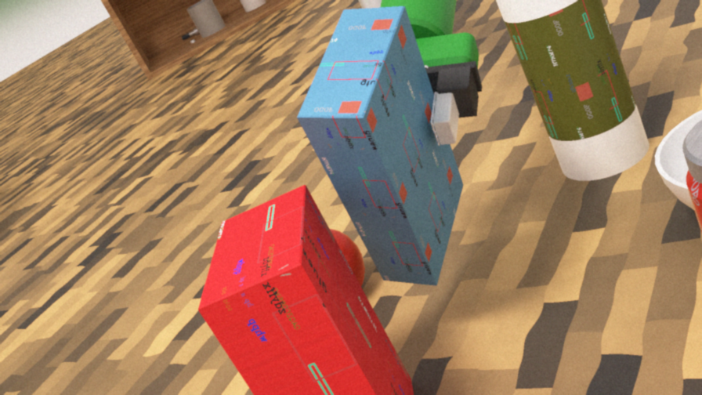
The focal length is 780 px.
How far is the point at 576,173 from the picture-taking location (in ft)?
2.181

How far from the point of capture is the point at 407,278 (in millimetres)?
531

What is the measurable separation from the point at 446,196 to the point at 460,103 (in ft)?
0.224

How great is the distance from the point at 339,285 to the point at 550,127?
0.296m

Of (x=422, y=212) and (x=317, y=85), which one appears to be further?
(x=422, y=212)

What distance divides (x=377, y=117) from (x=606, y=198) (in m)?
0.283

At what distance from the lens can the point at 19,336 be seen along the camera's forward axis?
0.945 meters

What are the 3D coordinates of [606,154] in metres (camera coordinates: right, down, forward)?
(0.211, -0.036, 0.641)

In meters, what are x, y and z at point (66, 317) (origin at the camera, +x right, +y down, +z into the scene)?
(-0.341, 0.143, 0.930)

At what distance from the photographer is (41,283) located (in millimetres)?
1084

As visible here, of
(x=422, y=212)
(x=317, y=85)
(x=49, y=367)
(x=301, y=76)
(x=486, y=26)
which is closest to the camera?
(x=317, y=85)

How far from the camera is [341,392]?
1.361ft

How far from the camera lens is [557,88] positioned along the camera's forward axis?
624 mm

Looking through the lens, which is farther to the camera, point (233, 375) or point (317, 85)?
point (233, 375)

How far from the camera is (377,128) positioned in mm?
420

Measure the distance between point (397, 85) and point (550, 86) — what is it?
229mm

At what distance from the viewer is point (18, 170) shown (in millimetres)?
1940
